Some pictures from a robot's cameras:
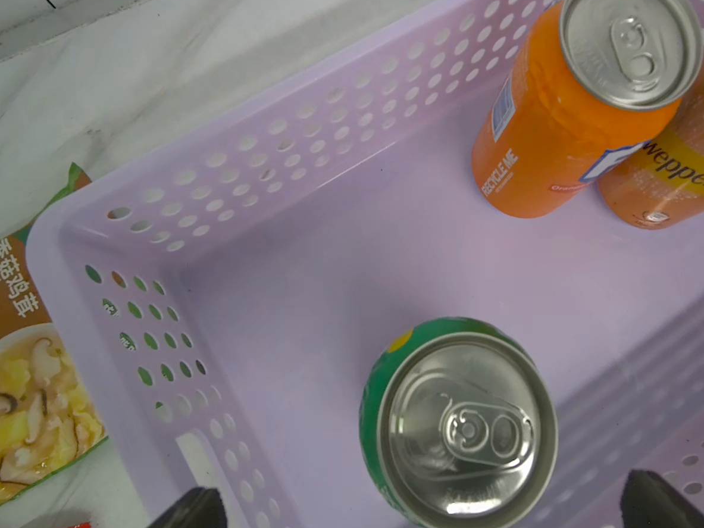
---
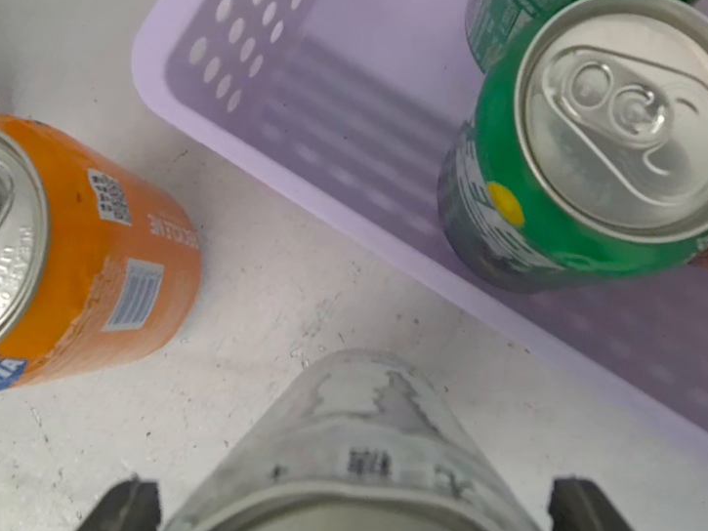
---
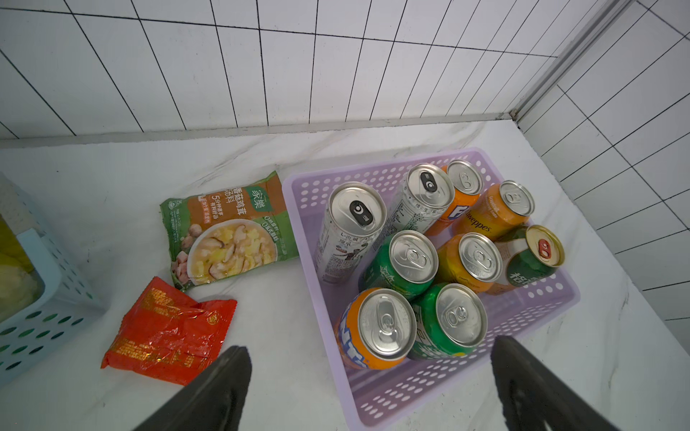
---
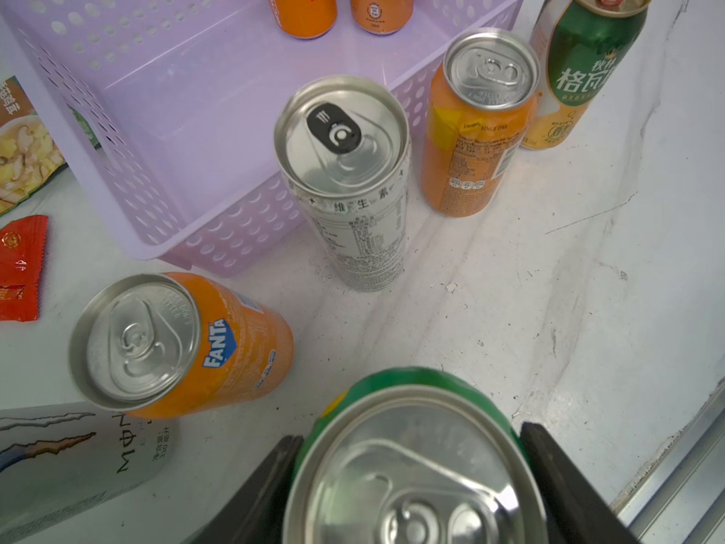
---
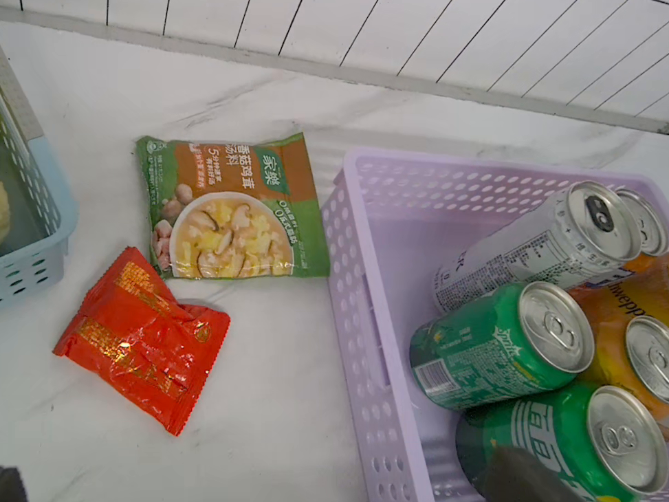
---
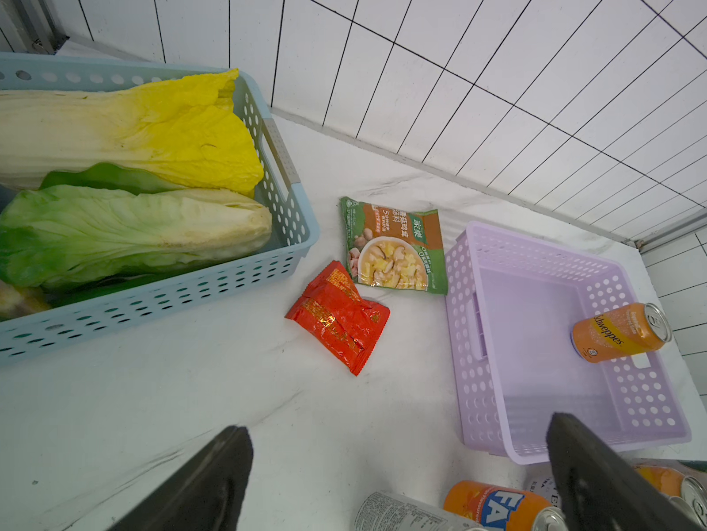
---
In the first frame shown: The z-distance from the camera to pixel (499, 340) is 127 millimetres.
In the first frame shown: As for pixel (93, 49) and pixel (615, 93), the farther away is pixel (93, 49).
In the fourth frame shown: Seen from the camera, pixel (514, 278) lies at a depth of 240 millimetres.
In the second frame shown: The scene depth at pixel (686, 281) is 253 millimetres.
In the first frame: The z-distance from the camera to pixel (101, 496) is 221 millimetres.
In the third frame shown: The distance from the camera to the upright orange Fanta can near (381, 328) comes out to 204 millimetres.
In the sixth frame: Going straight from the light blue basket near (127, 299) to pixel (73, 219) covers 59 millimetres.
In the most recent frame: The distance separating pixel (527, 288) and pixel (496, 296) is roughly 76 millimetres.
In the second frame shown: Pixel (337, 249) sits 261 millimetres from the camera.
